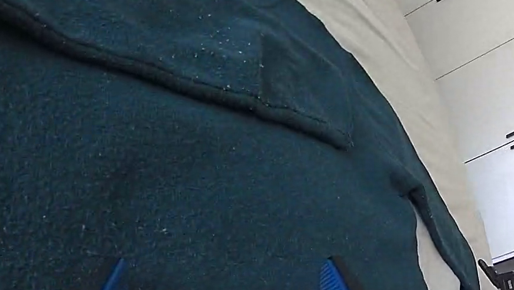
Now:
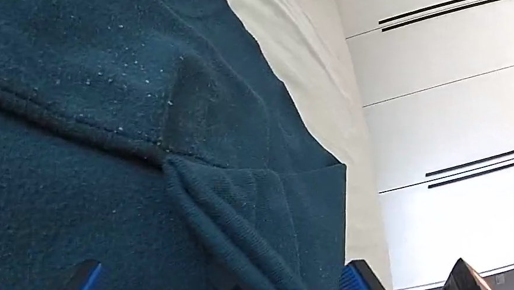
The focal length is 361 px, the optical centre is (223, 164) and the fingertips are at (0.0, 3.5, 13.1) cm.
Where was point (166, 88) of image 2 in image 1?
[256, 55]
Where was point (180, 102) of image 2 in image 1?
[269, 69]
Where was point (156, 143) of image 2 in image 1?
[257, 97]
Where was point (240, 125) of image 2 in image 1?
[322, 87]
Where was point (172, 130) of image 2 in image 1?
[267, 90]
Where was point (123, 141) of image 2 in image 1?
[232, 95]
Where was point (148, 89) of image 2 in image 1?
[243, 57]
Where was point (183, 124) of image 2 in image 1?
[275, 85]
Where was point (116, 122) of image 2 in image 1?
[224, 82]
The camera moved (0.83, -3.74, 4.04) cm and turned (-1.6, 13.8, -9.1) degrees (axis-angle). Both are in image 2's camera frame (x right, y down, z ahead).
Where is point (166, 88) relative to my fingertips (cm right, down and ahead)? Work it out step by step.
Match in image 1: (256, 55)
Lens distortion: small
Corrected for the turn = (256, 55) rotated by (1.6, -13.8, 9.1) degrees = (187, 43)
Shift in y = 43 − 88 = -45 px
Pixels from centre = 43 − 164 = -121 px
Depth = (focal length × move down − pixels from centre × move ahead) / shift = (361 × (-3.74) − (-121) × 4.04) / (-45) = (-1350.14 − (-488.84)) / (-45) = -861.3 / (-45) = 19.1 cm
Right of the camera = (x − centre x) × depth / focal length = (166 − 223) × 19.1 / 361 = -3.0 cm
Down from the camera = (y − centre y) × depth / focal length = (88 − 164) × 19.1 / 361 = -4.0 cm
From the fingertips = (right, down, depth) − fingertips = (-3.0, -4.0, 19.1) − (0.0, 3.5, 13.1) = (-3.0, -7.5, 6.0) cm
If I closed now, would that point be between the fingertips? no
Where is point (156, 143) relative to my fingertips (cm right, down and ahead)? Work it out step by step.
Match in image 1: (257, 97)
Lens distortion: small
Corrected for the turn = (257, 97) rotated by (1.6, -13.8, 9.1) degrees = (181, 86)
Shift in y = 86 − 143 = -57 px
Pixels from centre = 86 − 164 = -78 px
Depth = (focal length × move down − pixels from centre × move ahead) / shift = (361 × (-3.74) − (-78) × 4.04) / (-57) = (-1350.14 − (-315.12)) / (-57) = -1035.02 / (-57) = 18.2 cm
Right of the camera = (x − centre x) × depth / focal length = (156 − 223) × 18.2 / 361 = -3.4 cm
Down from the camera = (y − centre y) × depth / focal length = (143 − 164) × 18.2 / 361 = -1.1 cm
From the fingertips = (right, down, depth) − fingertips = (-3.4, -1.1, 18.2) − (0.0, 3.5, 13.1) = (-3.4, -4.6, 5.1) cm
If I closed now, would that point be between the fingertips? no
